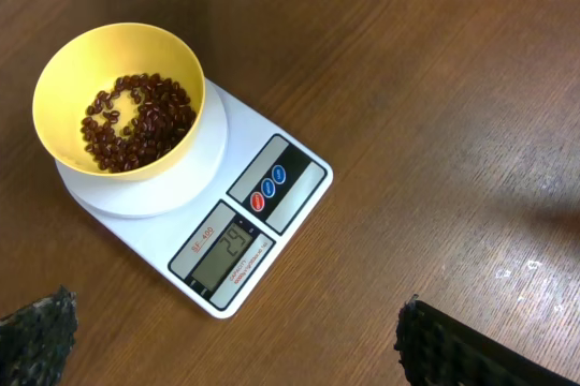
[request] sideways offset the white scale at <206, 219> vs gripper
(in cm) A rough figure will do. Leave out the unit. Count left as positive.
[reply] +3
[request] Tell me which way, left or right, the TCP should go for the pale yellow bowl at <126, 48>.
[reply] left
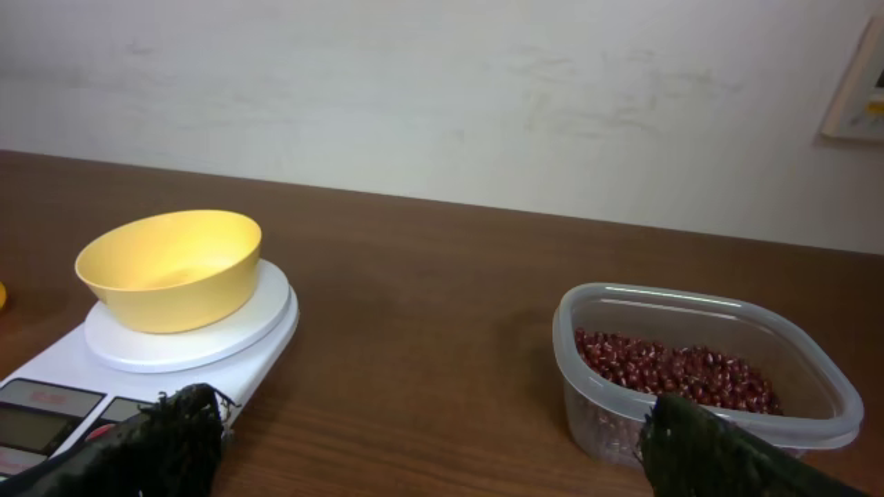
[request] sideways offset the scale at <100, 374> vs gripper
(in cm) A rough figure will do. Leave out the unit. Use signs: + is left.
[reply] +22
[request] Tell me which way, left or right, the TCP should go for the bowl at <167, 268>.
[reply] left
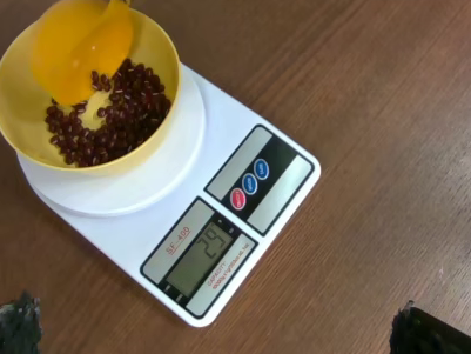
[request] sideways offset the pale yellow bowl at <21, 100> vs gripper
(in cm) A rough figure will do. Leave out the unit. Count left as positive.
[reply] +14
[request] Tell me which way, left or right, the TCP should go for the white scale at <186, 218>.
[reply] left
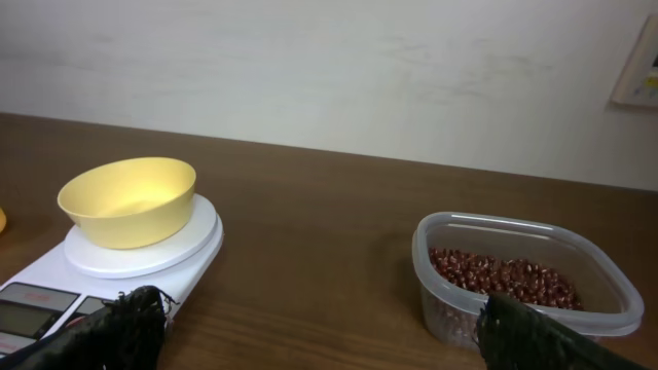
[request] sideways offset the scale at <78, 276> vs gripper
(in cm) A rough figure will do. Leave out the unit. Count left as positive.
[reply] +22
[request] Tell me which way, left or right, the TCP should go for the bowl at <126, 200>.
[reply] left
